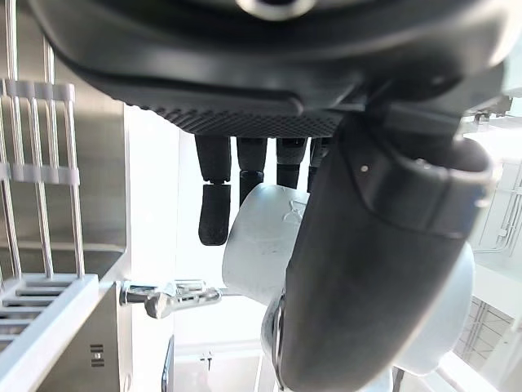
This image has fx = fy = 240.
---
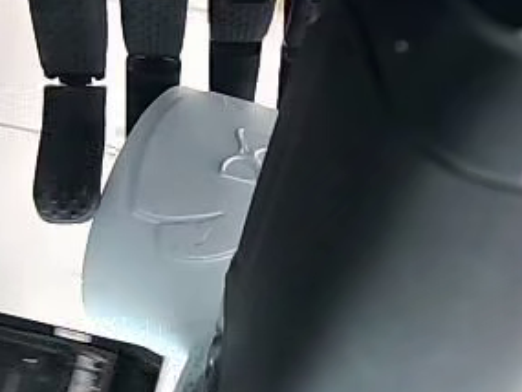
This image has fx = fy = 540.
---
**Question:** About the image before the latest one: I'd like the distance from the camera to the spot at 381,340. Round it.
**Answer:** 0.06 m

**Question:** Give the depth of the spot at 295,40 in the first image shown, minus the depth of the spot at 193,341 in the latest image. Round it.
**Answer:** -0.08 m

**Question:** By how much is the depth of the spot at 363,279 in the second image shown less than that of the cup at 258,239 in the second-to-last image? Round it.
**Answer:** 0.07 m

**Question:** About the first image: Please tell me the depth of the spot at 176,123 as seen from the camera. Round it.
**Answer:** 0.08 m

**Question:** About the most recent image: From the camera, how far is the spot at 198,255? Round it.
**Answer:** 0.12 m

